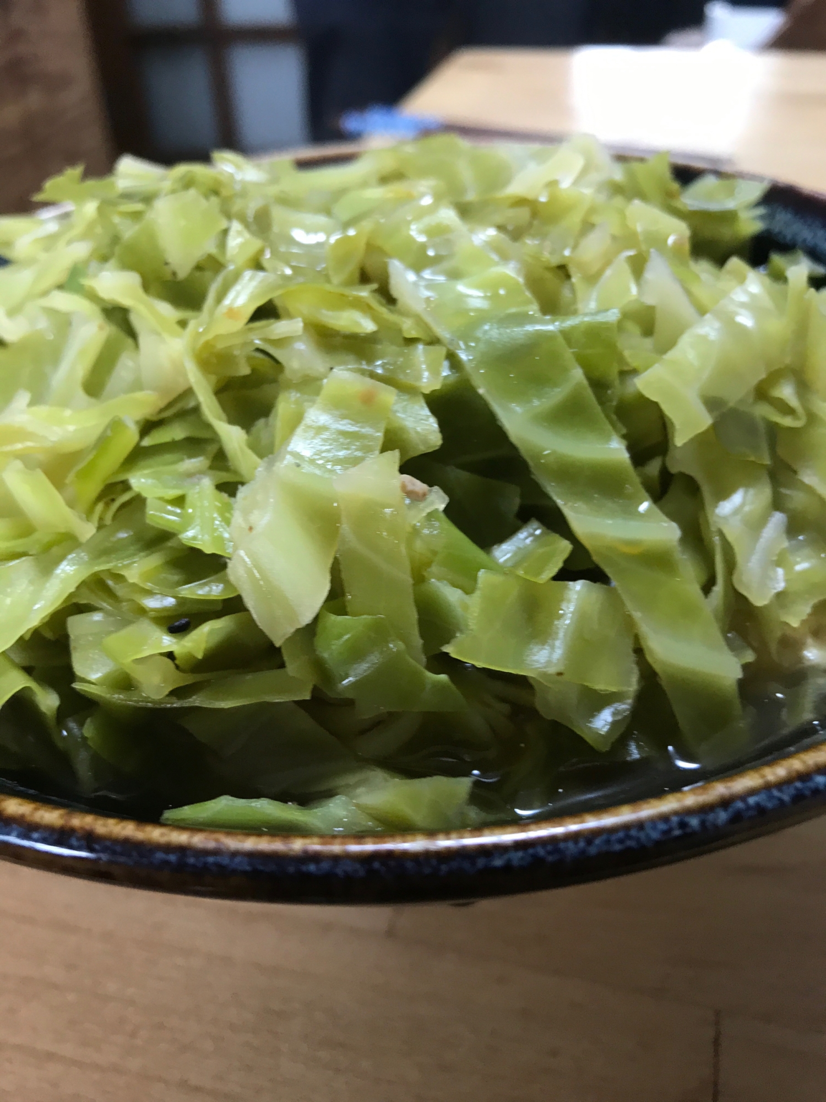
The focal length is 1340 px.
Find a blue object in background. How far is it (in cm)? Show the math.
Location: (386, 122)
Endpoints: (339, 122), (440, 124)
Span in the image = √((440 − 339)² + (124 − 122)²) = 101 px
True span ≈ 9.0 cm
Distance = focal length × true span / span in the image = 1340 × 9.0 / 101 = 119.4 cm
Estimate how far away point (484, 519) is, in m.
0.688
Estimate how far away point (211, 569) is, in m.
0.670
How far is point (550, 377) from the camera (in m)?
0.682
